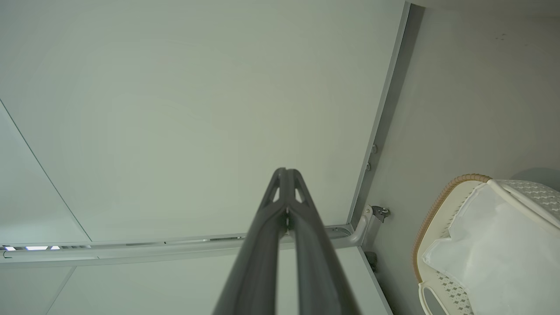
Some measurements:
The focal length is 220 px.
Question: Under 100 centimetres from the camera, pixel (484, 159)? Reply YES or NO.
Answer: YES

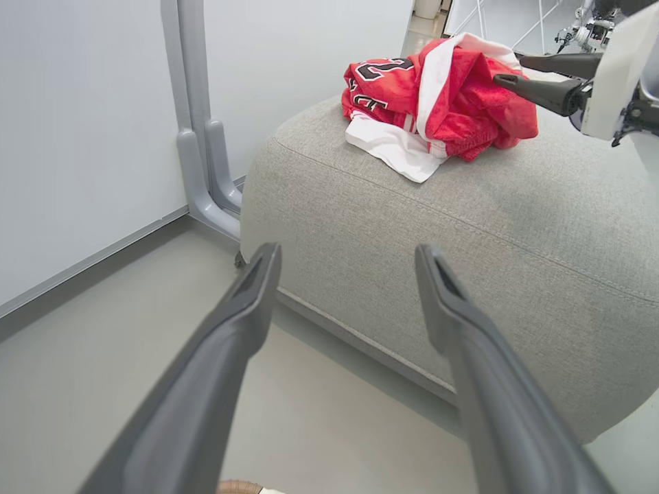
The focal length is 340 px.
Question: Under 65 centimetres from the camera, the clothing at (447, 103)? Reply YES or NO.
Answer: YES

